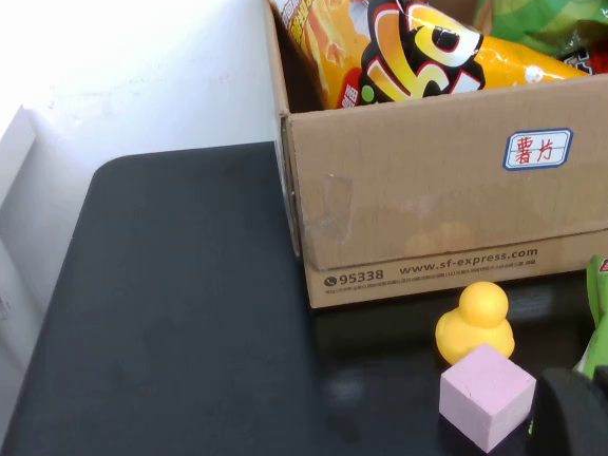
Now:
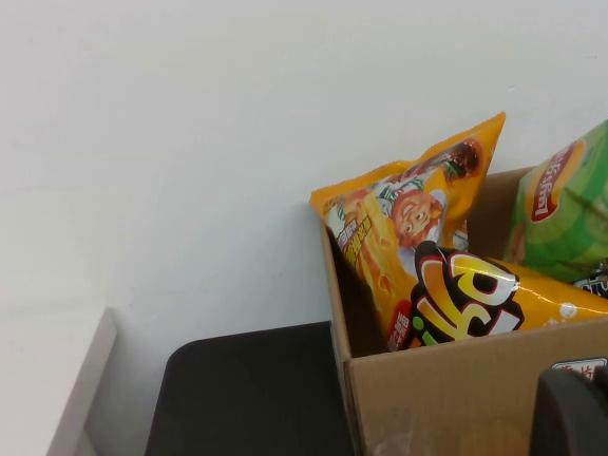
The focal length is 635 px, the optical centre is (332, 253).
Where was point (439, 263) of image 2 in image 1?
[395, 13]
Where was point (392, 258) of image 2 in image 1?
[342, 18]
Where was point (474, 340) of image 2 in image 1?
[429, 100]
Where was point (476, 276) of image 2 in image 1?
[436, 30]
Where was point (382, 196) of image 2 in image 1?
out of view
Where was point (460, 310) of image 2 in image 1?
[416, 73]
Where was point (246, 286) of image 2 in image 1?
[181, 91]
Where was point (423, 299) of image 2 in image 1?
[375, 62]
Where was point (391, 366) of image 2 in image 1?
[334, 123]
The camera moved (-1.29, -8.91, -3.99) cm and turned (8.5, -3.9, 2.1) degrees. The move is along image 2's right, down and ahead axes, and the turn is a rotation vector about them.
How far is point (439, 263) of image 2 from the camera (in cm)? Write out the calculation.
In image 1: (395, 13)
Lens distortion: small
With the camera's turn undone = (395, 13) rotated by (-8.5, 3.9, -2.1) degrees = (428, 111)
Shift in y = 111 - 263 = -152 px
Pixels from centre = 111 - 253 = -142 px
Depth = (focal length × move down - pixels from centre × move ahead) / shift = (635 × (-8.91) - (-142) × (-3.99)) / (-152) = (-5657.85 - 566.58) / (-152) = -6224.43 / (-152) = 41.0 cm
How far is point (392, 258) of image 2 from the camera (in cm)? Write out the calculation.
In image 1: (342, 18)
Lens distortion: small
With the camera's turn undone = (342, 18) rotated by (-8.5, 3.9, -2.1) degrees = (377, 119)
Shift in y = 119 - 258 = -139 px
Pixels from centre = 119 - 253 = -134 px
Depth = (focal length × move down - pixels from centre × move ahead) / shift = (635 × (-8.91) - (-134) × (-3.99)) / (-139) = (-5657.85 - 534.66) / (-139) = -6192.51 / (-139) = 44.6 cm
